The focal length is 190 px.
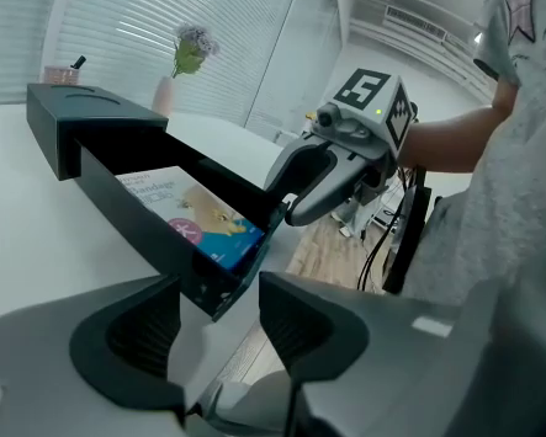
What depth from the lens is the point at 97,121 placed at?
0.113 meters

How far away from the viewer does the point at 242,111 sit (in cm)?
98.8

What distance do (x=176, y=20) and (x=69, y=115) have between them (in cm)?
60.0

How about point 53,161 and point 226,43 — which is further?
point 226,43

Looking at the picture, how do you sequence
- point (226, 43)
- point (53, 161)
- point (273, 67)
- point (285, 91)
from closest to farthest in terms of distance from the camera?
point (53, 161)
point (226, 43)
point (273, 67)
point (285, 91)

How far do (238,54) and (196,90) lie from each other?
30.8cm

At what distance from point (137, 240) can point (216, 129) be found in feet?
1.931

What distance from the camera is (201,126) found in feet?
1.759

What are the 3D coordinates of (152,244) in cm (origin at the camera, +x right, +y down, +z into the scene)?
(-7.4, 1.9, 10.1)

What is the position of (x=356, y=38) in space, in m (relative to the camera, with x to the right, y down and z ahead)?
(1.643, -2.861, 2.262)

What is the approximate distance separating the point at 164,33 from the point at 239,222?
67.0 cm

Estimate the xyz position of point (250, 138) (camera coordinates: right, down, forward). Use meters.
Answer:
(-0.081, -0.327, 0.712)

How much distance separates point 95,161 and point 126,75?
0.527 metres

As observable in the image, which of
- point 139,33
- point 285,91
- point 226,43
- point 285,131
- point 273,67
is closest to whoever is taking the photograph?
point 139,33

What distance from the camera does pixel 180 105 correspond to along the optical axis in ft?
1.919

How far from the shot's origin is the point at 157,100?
0.374 m

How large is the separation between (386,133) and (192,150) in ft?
0.695

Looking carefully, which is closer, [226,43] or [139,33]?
[139,33]

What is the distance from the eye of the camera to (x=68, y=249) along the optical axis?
79 mm

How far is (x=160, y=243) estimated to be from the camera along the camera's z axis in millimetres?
99

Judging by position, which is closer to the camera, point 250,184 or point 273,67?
point 250,184

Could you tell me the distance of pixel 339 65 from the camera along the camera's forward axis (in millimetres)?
2494

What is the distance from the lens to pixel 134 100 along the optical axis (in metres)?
0.407
